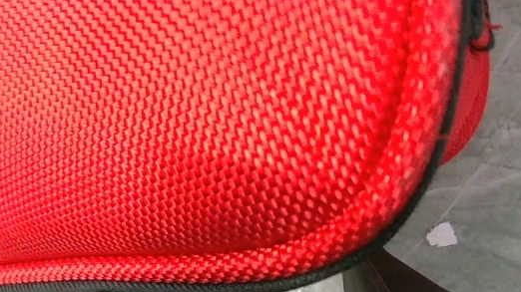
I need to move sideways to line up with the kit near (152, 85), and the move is 0.018 m left.
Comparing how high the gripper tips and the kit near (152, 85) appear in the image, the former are lower.
